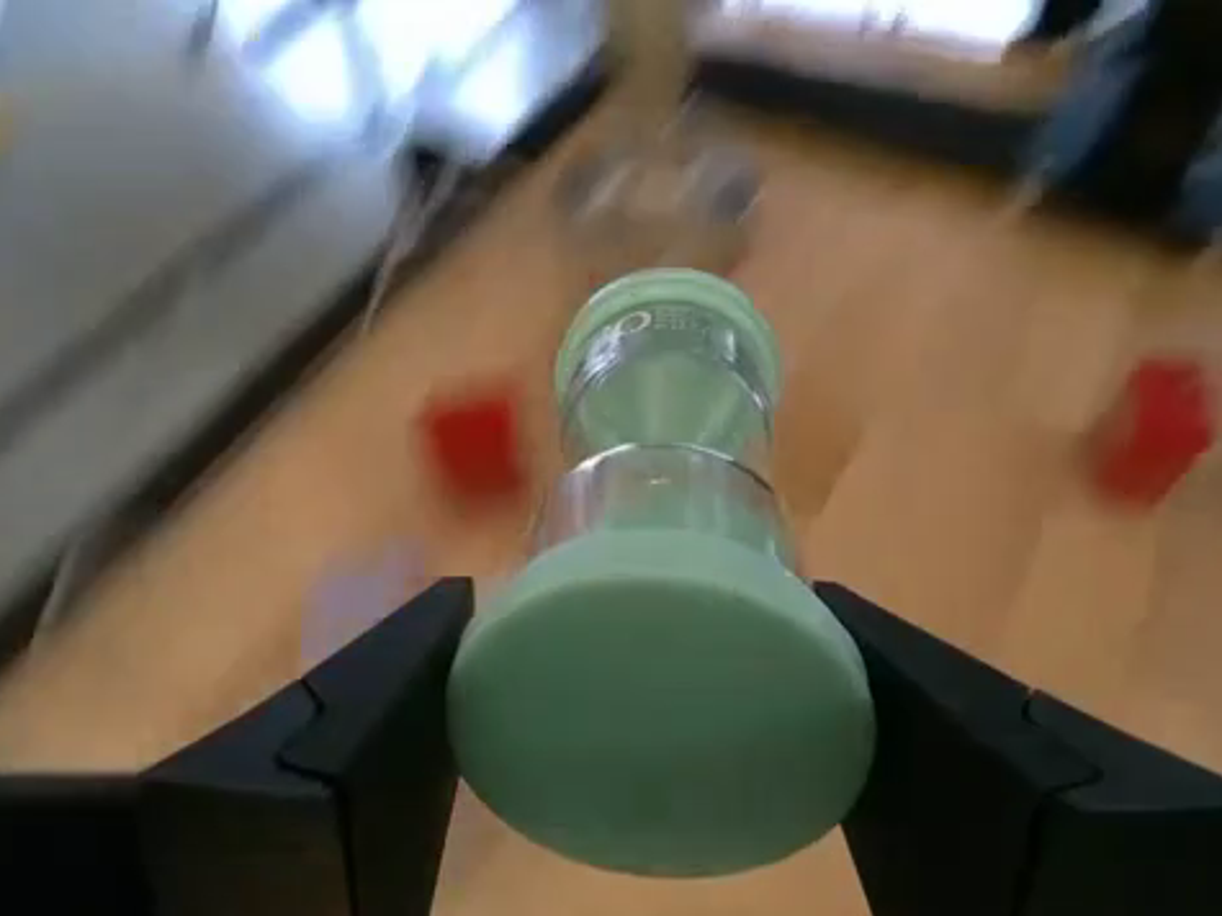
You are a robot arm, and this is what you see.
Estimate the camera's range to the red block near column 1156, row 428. 14.2 inches
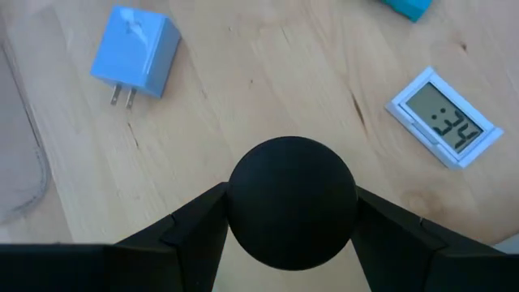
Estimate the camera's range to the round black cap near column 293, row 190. 3.4 inches
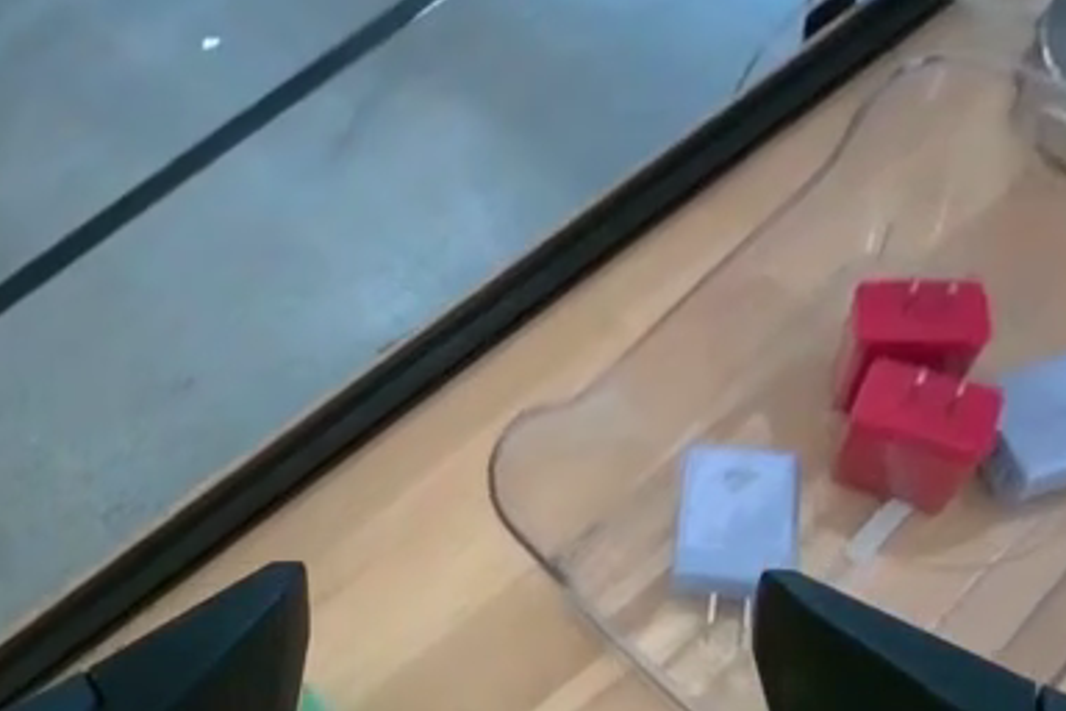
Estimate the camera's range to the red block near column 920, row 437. 12.6 inches
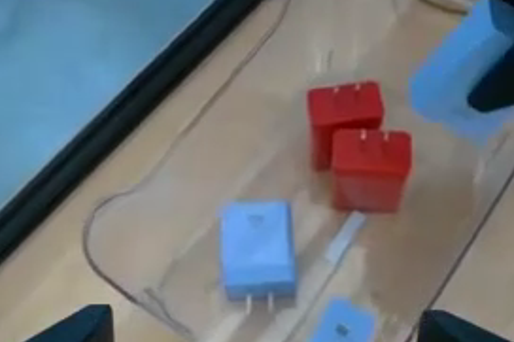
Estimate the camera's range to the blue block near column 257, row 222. 15.2 inches
